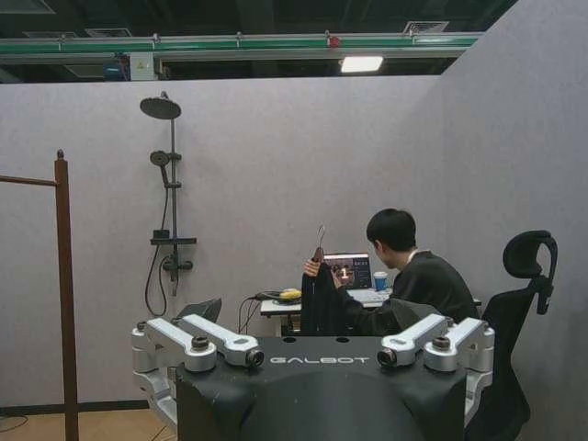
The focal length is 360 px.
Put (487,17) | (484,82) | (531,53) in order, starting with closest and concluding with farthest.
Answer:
(531,53), (484,82), (487,17)

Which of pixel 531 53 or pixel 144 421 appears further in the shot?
pixel 144 421

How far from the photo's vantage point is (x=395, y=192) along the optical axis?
8.081 ft

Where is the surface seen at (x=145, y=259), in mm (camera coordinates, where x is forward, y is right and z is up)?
(2417, -970, -247)

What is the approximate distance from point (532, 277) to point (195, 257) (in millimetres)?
1898

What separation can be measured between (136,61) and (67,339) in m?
3.49

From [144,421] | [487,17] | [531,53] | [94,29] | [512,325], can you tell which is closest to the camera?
[512,325]

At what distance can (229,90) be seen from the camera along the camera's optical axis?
2444 millimetres

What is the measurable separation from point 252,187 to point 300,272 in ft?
2.16

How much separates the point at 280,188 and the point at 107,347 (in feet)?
5.19

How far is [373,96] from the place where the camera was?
8.089ft

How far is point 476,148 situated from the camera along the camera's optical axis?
207.1 centimetres

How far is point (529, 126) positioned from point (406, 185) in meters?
0.91

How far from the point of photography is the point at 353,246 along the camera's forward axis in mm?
2452

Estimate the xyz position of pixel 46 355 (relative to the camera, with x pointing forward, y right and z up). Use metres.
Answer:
(2.396, -1.635, -0.890)

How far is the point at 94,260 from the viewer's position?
2.41 meters

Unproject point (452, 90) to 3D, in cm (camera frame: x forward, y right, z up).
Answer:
(231.7, 105.6, 86.0)

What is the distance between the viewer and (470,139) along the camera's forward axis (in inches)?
83.60

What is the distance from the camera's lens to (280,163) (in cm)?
244.8

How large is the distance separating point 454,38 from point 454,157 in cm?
266.3

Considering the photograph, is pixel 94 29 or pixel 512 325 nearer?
pixel 512 325

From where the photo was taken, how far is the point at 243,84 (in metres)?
2.45

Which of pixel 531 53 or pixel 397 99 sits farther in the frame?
pixel 397 99
